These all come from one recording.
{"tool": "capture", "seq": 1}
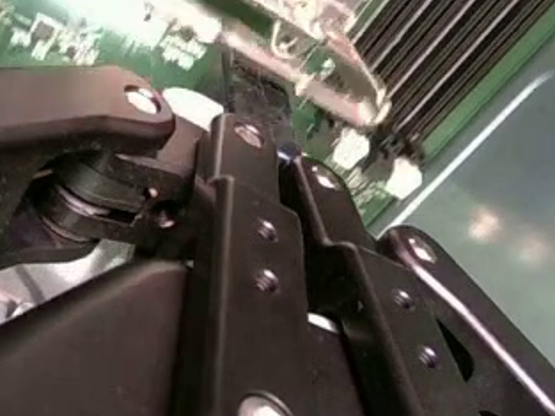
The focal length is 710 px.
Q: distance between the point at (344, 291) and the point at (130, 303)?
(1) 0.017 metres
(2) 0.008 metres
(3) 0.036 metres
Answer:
3
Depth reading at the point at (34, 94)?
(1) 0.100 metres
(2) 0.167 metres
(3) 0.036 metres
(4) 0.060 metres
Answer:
1
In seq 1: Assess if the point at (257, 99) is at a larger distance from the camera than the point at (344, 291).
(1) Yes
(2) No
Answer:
1
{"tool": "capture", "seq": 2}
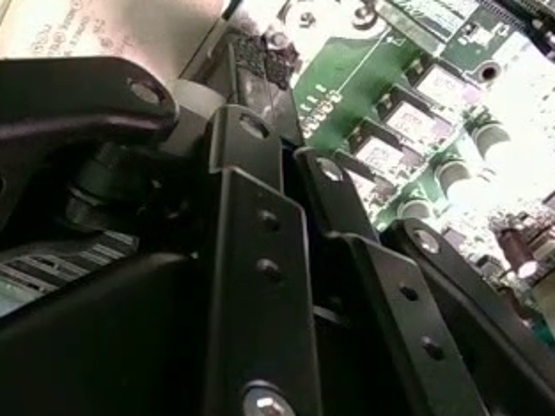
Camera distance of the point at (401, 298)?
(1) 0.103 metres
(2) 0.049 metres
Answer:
1
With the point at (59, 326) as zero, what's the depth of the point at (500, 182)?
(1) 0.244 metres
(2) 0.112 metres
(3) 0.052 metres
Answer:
2
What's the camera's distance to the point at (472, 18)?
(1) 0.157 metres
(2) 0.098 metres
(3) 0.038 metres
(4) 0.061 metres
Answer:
1
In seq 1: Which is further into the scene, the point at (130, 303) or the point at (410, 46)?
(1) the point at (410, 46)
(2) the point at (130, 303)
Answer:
1
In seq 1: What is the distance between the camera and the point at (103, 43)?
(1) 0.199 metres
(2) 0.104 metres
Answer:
1
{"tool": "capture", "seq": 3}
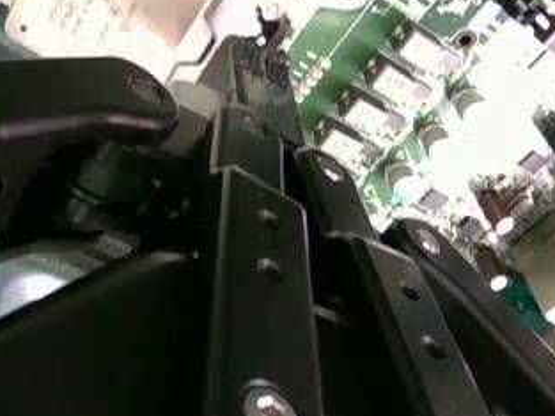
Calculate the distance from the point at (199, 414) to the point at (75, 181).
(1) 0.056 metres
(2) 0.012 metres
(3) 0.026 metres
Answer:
1
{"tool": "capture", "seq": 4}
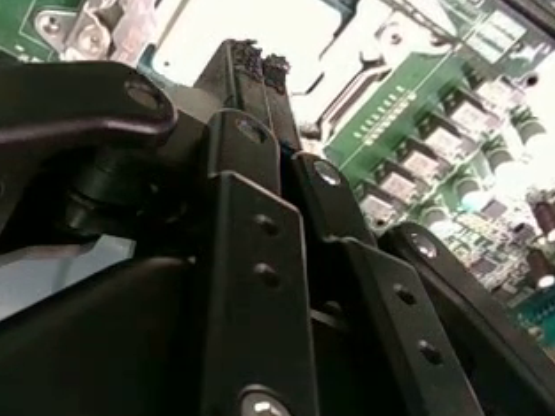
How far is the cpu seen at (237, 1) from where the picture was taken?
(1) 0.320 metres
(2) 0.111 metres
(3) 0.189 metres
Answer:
3
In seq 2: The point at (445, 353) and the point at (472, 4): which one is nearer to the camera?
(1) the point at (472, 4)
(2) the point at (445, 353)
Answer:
2
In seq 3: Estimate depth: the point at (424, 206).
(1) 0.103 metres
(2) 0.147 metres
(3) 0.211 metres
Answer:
3
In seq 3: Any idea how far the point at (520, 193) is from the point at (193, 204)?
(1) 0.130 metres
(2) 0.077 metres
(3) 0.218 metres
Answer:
1
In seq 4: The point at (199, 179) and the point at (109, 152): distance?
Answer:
0.015 metres
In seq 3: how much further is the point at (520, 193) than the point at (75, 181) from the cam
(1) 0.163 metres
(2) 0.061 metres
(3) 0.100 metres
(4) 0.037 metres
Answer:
3
